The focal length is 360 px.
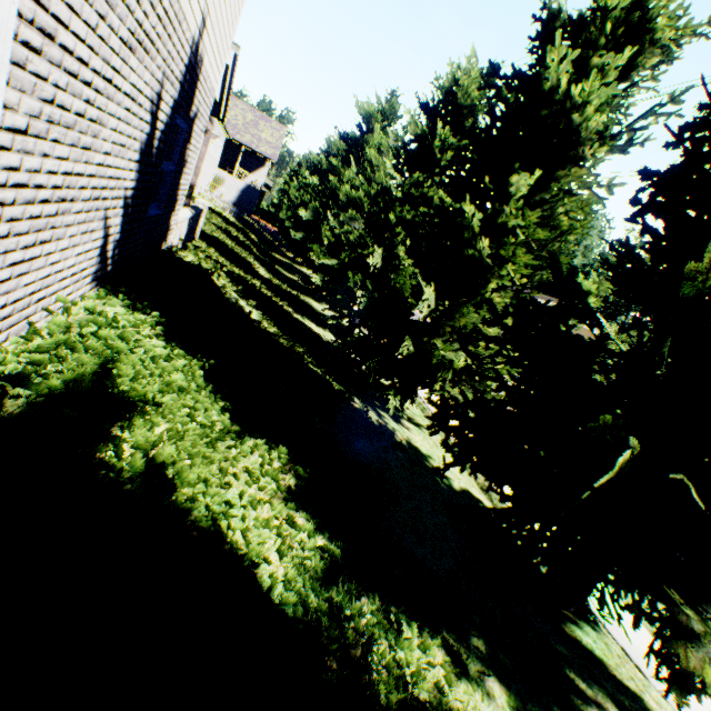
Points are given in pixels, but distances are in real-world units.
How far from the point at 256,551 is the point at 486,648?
7.58 ft

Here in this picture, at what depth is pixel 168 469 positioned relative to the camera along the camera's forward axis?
2.81 meters

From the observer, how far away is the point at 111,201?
409cm

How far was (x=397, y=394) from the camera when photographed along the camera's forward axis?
833 cm

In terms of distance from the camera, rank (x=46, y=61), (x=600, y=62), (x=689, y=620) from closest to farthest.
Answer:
(x=46, y=61) < (x=689, y=620) < (x=600, y=62)

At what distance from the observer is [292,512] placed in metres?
3.37

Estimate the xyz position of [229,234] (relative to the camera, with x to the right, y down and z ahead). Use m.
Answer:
(-7.56, -7.23, 21.33)

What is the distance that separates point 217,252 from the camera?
15.0m

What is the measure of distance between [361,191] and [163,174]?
40.2 feet

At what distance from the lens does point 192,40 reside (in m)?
4.89

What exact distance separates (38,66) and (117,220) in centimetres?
255

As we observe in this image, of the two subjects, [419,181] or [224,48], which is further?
[419,181]

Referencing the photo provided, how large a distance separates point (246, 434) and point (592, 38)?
370 inches

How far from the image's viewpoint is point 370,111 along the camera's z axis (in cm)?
2070

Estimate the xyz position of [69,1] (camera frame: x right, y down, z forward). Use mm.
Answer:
(-1804, -2232, 2242)

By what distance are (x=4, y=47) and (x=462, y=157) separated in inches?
286

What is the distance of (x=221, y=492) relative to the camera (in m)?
3.05

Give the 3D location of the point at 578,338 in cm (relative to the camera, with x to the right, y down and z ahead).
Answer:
(223, -17, 357)

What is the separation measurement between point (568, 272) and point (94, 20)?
14.0 ft

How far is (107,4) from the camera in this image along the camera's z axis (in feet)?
8.69

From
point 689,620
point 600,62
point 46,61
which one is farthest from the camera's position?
point 600,62

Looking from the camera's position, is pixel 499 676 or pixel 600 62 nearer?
pixel 499 676

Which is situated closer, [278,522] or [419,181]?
[278,522]
